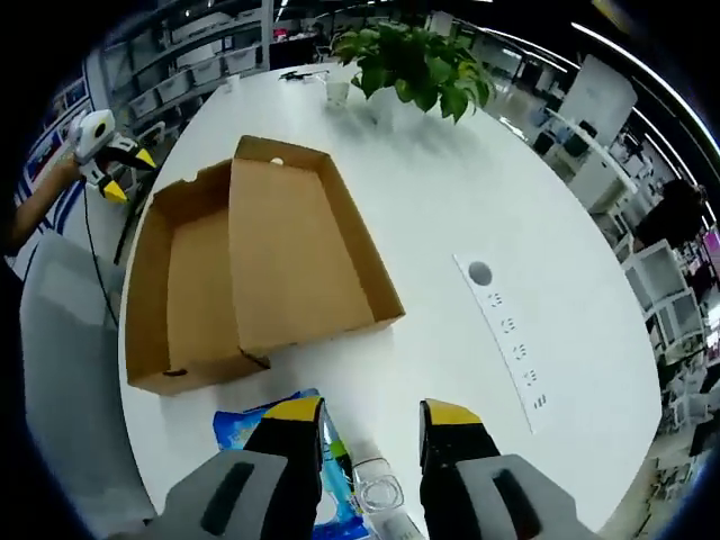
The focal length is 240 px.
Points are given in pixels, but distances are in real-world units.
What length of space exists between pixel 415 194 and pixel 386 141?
19.3cm

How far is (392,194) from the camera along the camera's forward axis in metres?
0.38

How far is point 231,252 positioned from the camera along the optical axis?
0.20 m

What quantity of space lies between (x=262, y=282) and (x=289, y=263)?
0.04 m

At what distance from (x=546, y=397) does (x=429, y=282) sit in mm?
250

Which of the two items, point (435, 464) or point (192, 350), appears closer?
point (435, 464)

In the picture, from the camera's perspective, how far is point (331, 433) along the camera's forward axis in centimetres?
21.3

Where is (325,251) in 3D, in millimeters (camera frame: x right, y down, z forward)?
(-56, -47, 287)

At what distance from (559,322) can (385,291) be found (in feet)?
1.02

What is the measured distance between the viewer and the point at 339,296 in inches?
10.35

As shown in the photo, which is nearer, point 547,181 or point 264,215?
point 264,215

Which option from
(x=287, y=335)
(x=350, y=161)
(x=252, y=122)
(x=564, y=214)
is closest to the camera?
(x=287, y=335)

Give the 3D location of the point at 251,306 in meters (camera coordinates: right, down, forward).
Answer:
(-0.103, 0.015, 0.187)

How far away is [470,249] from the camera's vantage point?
1.141 ft

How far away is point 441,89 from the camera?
342 mm

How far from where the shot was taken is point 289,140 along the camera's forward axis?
1.458 feet

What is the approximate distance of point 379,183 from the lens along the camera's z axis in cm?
39.2
